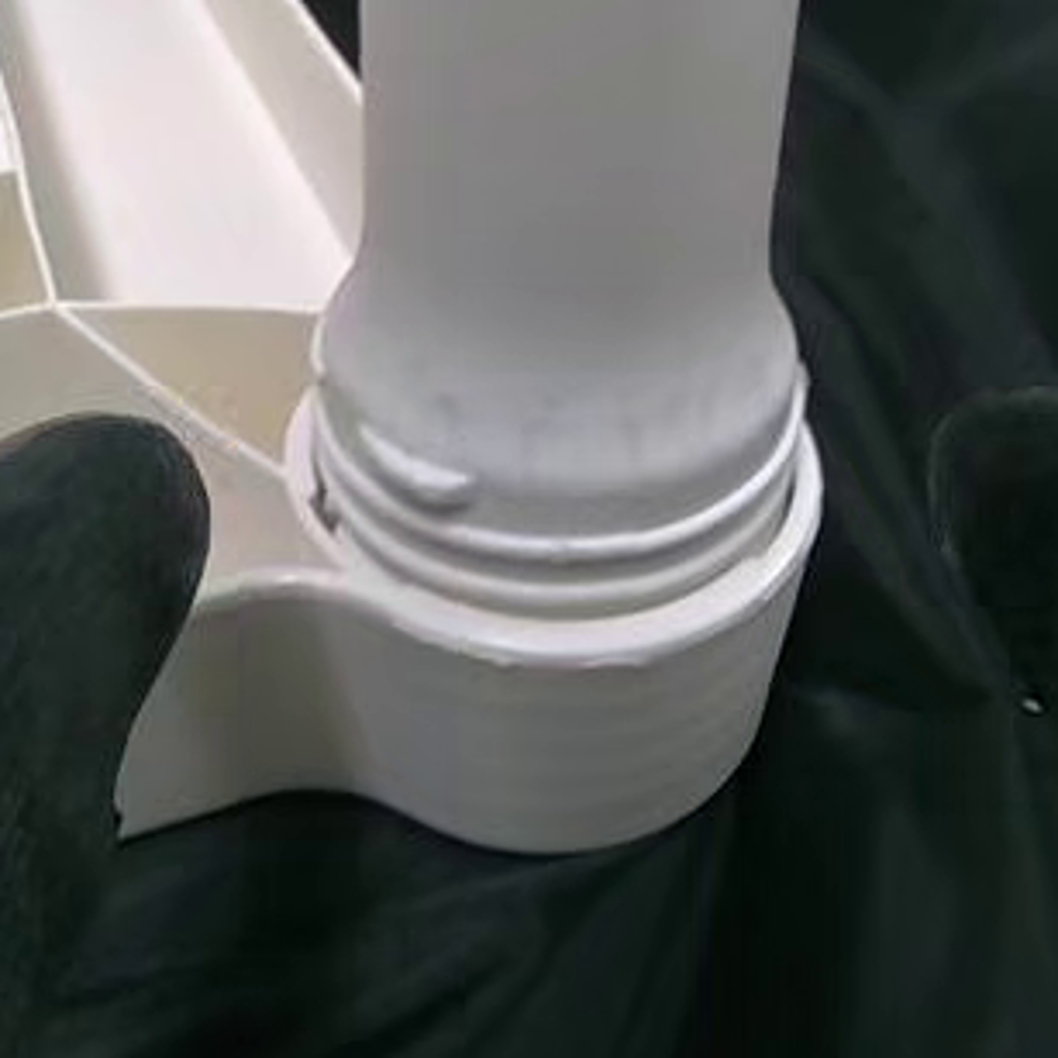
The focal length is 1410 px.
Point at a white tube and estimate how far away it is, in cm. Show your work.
Location: (553, 425)
Edges: (366, 42), (786, 64)
Size in the image = √((786 - 366)² + (64 - 42)²) = 421 px
True size ≈ 3.4 cm
Distance = focal length × true size / size in the image = 1410 × 3.4 / 421 = 11.4 cm
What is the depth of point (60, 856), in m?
0.071
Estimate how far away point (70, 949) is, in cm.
7.3
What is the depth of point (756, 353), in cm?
12.5
